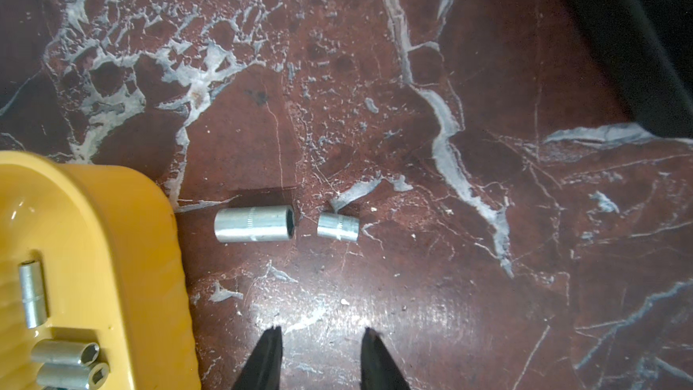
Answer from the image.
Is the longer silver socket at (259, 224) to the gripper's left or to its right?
Left.
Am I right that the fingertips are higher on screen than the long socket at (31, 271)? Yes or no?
No.
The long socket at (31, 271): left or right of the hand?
The long socket at (31, 271)? left.
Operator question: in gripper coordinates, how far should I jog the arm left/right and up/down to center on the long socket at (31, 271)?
It's 0.22 m left and 0.05 m down.
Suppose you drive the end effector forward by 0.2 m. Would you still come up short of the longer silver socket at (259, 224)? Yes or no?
No.
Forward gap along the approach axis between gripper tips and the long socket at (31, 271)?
I'd say 0.09 m.
